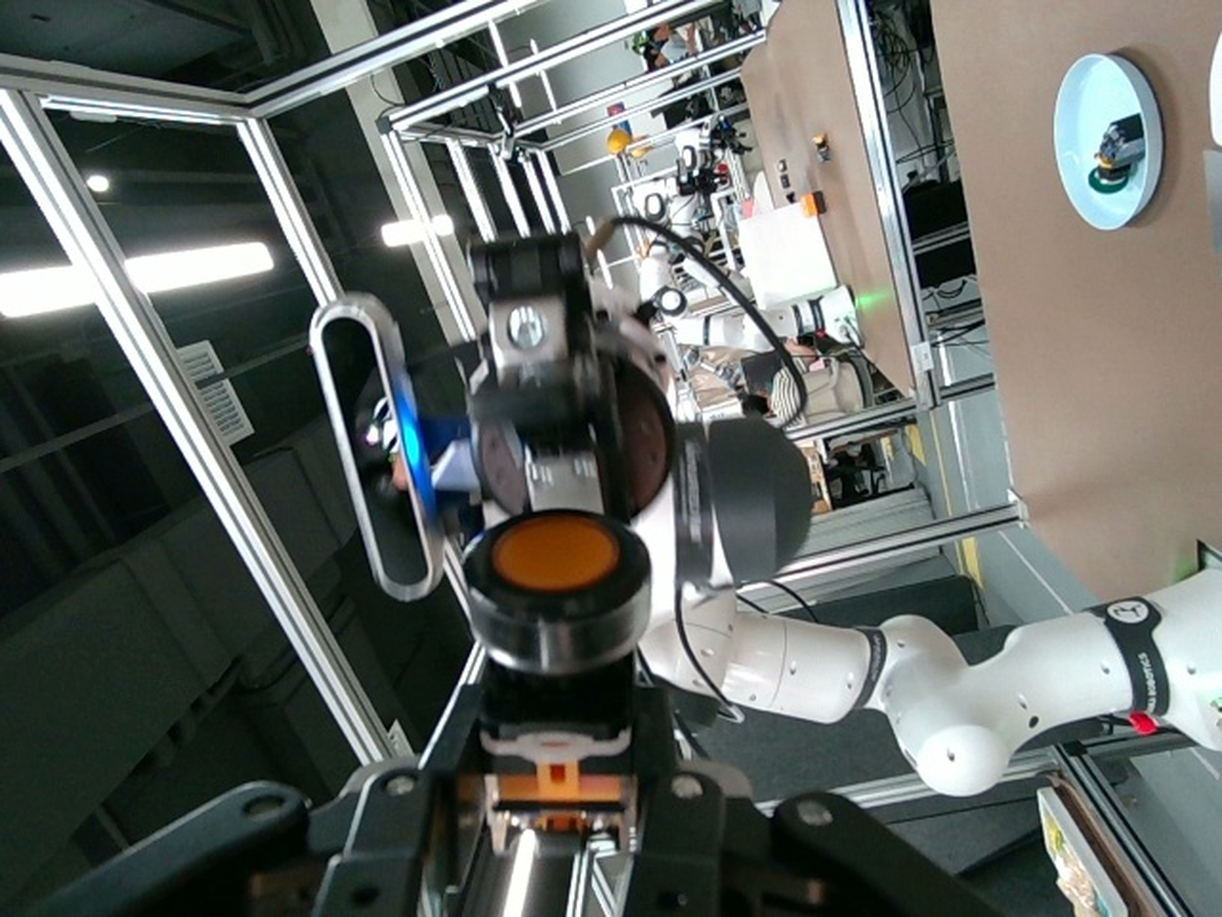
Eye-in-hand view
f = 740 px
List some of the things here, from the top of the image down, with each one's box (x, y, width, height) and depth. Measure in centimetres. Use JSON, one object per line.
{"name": "white plate", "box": [1054, 55, 109, 174], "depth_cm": 80.0}
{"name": "black and green object", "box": [1088, 113, 58, 82], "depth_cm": 77.1}

